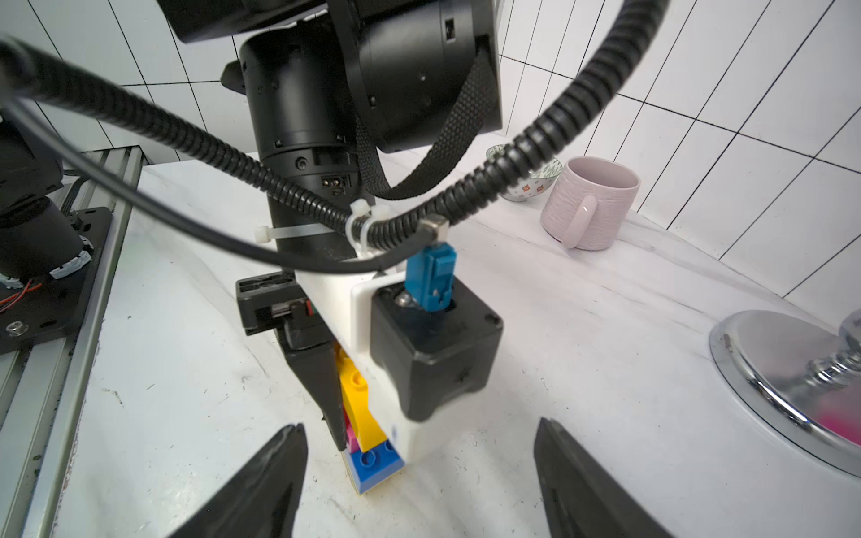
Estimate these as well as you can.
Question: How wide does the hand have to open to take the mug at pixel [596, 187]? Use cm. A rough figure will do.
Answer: The mug at pixel [596, 187]: about 9 cm.

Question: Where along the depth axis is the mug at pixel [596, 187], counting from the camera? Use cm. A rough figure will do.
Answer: 36 cm.

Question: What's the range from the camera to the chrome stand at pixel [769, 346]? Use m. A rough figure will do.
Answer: Approximately 0.29 m.

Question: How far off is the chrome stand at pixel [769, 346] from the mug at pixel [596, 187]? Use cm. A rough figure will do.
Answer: My estimate is 22 cm.

